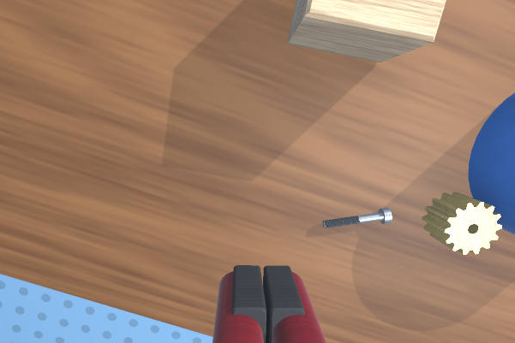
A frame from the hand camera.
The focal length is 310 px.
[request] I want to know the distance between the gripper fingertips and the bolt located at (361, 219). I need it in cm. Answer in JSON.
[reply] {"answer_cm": 10.6}
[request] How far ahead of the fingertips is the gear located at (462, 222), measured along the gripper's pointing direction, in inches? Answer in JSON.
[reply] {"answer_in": 2.7}
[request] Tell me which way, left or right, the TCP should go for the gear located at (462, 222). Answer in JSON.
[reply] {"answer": "right"}
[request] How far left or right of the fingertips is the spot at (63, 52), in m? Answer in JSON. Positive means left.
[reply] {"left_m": 0.102}
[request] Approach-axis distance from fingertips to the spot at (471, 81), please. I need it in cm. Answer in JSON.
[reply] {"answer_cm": 9.1}
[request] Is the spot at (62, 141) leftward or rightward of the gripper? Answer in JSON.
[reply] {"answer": "left"}
